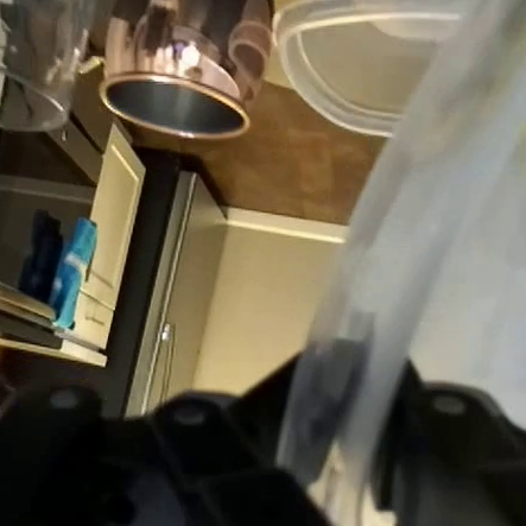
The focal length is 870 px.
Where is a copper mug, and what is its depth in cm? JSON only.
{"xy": [190, 24], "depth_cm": 44.3}
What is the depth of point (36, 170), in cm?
234.6
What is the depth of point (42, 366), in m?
3.064
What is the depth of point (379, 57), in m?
0.528
